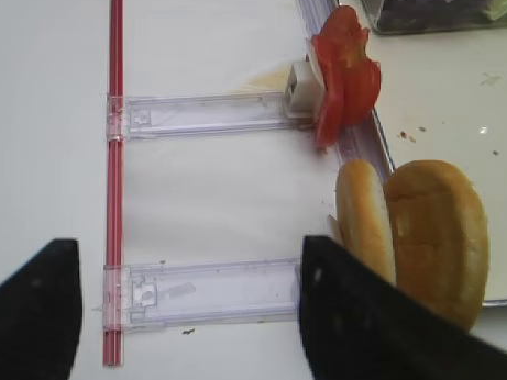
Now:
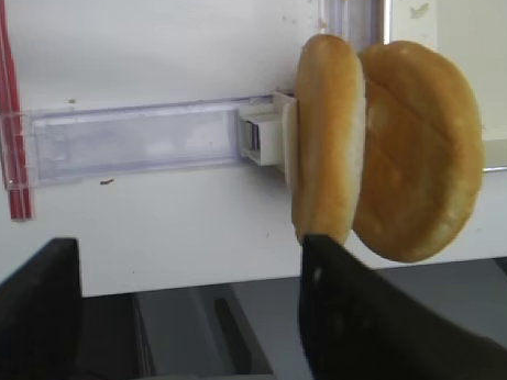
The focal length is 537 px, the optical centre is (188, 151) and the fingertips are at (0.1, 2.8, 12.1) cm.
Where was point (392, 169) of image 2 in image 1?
[424, 248]
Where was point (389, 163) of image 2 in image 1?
[421, 245]
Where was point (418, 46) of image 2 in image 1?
[416, 162]
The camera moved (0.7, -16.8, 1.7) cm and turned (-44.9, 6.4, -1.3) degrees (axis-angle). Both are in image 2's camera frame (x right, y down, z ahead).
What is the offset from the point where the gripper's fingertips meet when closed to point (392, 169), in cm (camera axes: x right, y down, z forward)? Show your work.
Same point in image 1: (424, 248)
Lens distortion: small
With the camera's turn undone = (424, 248) rotated by (44.9, -6.4, 1.3) degrees = (392, -208)
Shift in y = -208 - 169 = -377 px
Pixels from centre = -208 - 151 = -359 px
Depth = (focal length * move down - pixels from centre * move ahead) / shift = (537 * (-16.8) - (-359) * 1.7) / (-377) = (-9021.6 - (-610.3)) / (-377) = -8411.3 / (-377) = 22.3 cm
Right of the camera = (x - centre x) * depth / focal length = (392 - 188) * 22.3 / 537 = 8.5 cm
Down from the camera = (y - centre y) * depth / focal length = (169 - 151) * 22.3 / 537 = 0.7 cm
From the fingertips = (right, down, depth) - fingertips = (8.5, 0.7, 22.3) - (0.1, 2.8, 12.1) = (8.4, -2.1, 10.2) cm
Is that point where the fingertips would close? no
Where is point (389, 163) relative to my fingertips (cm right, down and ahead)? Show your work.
Same point in image 1: (421, 245)
Lens distortion: small
With the camera's turn undone = (421, 245) rotated by (44.9, -6.4, 1.3) degrees = (390, -212)
Shift in y = -212 - 163 = -375 px
Pixels from centre = -212 - 151 = -363 px
Depth = (focal length * move down - pixels from centre * move ahead) / shift = (537 * (-16.8) - (-363) * 1.7) / (-375) = (-9021.6 - (-617.1)) / (-375) = -8404.5 / (-375) = 22.4 cm
Right of the camera = (x - centre x) * depth / focal length = (389 - 188) * 22.4 / 537 = 8.4 cm
Down from the camera = (y - centre y) * depth / focal length = (163 - 151) * 22.4 / 537 = 0.5 cm
From the fingertips = (right, down, depth) - fingertips = (8.4, 0.5, 22.4) - (0.1, 2.8, 12.1) = (8.3, -2.3, 10.3) cm
Is that point where the fingertips would close? no
